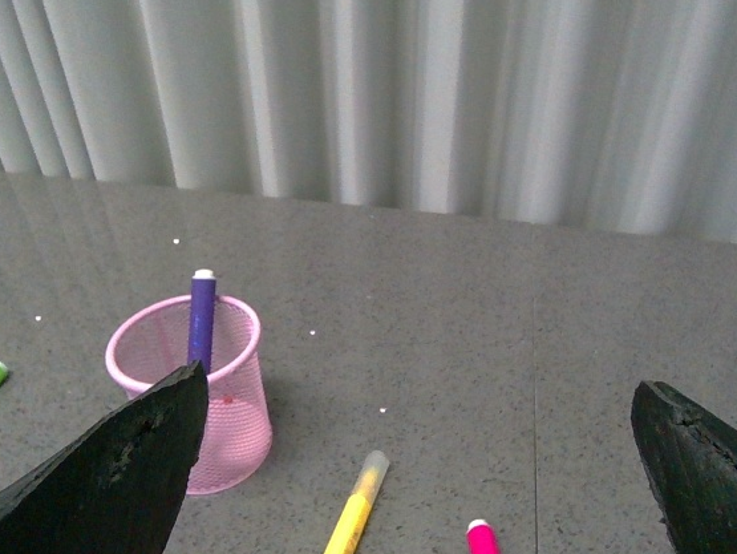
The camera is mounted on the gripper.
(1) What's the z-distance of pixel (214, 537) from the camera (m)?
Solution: 0.310 m
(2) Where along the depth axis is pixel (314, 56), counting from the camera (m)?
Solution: 0.651 m
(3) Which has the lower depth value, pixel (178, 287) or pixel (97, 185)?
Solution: pixel (178, 287)
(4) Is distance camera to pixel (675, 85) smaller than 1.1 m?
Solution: yes
